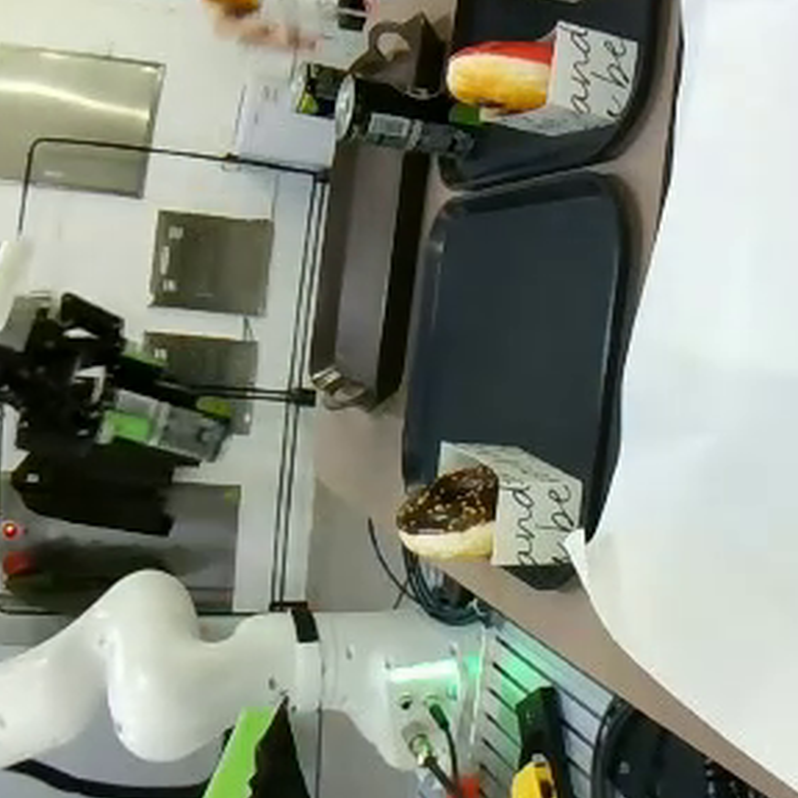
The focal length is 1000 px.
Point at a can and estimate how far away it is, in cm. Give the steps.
Pixel: (375, 114)
Edge pixels: (335, 107), (475, 128)
Apparent span = √((475 − 335)² + (128 − 107)²) = 142 px
True span ≈ 11.6 cm
Distance = focal length × true span ÷ apparent span = 1000 × 11.6 ÷ 142 = 81.7 cm
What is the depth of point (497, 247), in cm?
74.9
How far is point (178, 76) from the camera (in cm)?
347.6
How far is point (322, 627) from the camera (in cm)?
109.5
